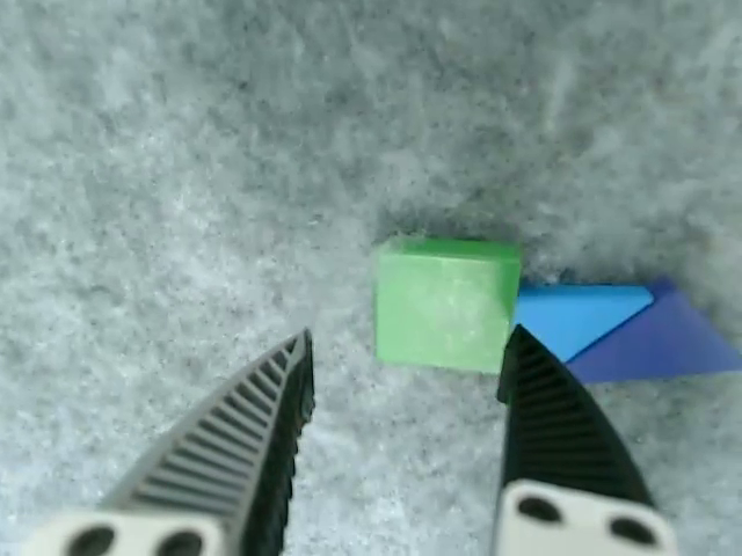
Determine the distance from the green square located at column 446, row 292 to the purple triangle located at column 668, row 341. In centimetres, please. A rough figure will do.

Around 6 cm.

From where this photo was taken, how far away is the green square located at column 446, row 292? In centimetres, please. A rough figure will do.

12 cm or so.

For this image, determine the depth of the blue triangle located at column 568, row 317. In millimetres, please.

Somewhere near 133 mm.

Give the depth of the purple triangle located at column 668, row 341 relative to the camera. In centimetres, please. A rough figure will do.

It's roughly 14 cm from the lens.

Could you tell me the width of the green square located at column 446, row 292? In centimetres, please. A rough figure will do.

Somewhere near 3 cm.

